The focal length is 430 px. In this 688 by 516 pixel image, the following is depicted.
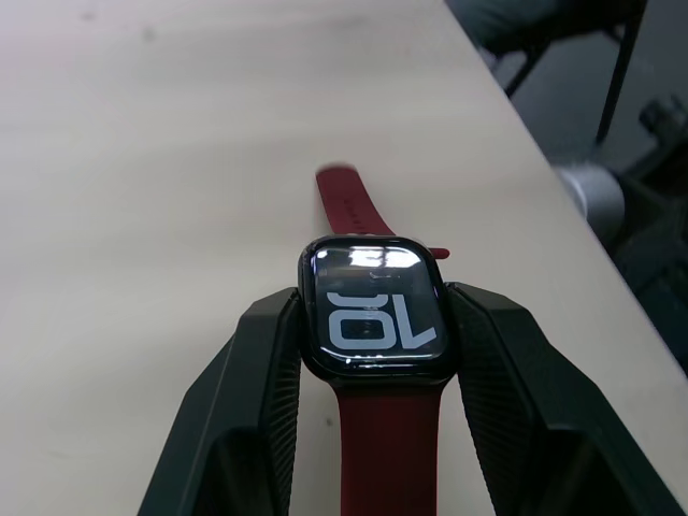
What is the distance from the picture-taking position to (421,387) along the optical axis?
0.085 m

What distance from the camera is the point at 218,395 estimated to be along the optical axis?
0.206ft

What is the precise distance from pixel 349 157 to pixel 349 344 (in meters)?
0.146

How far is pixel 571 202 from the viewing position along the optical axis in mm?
207

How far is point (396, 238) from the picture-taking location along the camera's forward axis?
10.9 centimetres

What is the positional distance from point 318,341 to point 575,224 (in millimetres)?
164

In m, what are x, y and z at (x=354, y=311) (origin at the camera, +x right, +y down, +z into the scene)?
(0.002, 0.012, 0.093)

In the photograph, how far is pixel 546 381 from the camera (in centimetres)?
6.2

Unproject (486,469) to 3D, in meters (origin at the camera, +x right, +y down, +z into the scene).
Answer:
(0.027, 0.040, 0.080)

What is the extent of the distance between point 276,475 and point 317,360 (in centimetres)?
2.4

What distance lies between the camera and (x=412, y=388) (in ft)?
0.277

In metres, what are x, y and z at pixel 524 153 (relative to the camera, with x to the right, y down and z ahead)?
(0.098, -0.057, 0.228)

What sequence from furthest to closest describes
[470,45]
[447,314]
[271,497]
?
[470,45] > [447,314] > [271,497]

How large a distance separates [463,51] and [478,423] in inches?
10.77

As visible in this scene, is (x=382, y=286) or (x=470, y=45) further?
(x=470, y=45)

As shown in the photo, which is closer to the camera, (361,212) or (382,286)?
(382,286)

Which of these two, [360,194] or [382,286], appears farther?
[360,194]

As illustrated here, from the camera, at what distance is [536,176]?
0.713ft

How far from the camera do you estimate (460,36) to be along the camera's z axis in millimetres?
297

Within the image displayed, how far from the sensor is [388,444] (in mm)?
82

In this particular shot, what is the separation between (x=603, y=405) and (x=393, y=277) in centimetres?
5.0

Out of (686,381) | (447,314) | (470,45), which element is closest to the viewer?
(447,314)

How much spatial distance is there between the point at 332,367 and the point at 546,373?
1.50 inches
